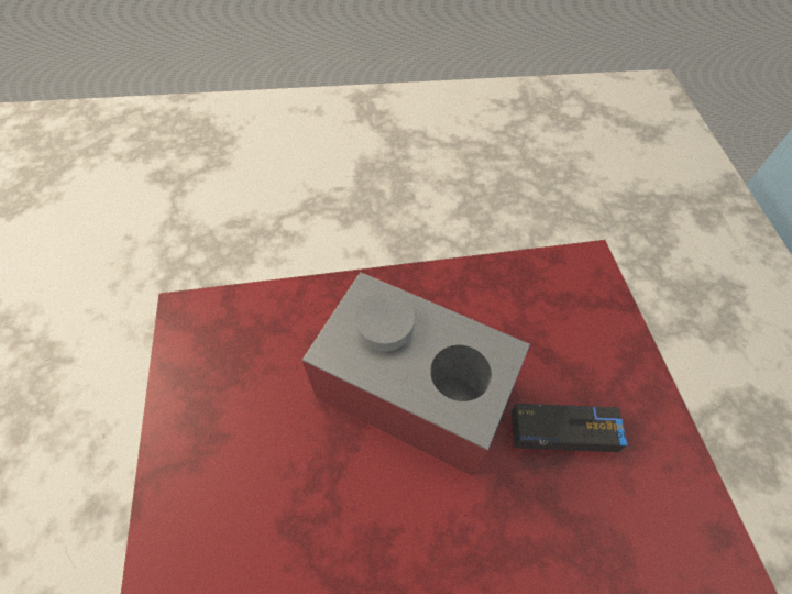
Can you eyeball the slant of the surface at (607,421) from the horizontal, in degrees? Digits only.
0
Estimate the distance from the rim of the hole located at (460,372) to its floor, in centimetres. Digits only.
5
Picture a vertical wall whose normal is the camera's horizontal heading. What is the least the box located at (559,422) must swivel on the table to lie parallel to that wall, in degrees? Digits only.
2
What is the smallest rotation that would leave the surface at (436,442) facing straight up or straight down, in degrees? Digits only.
90
